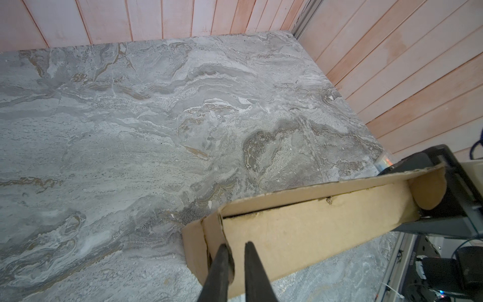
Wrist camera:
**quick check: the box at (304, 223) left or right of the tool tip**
Right.

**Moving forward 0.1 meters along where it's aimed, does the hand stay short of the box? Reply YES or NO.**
NO.

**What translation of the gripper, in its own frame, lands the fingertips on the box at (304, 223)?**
Right by 0.061 meters, down by 0.028 meters, forward by 0.045 meters.

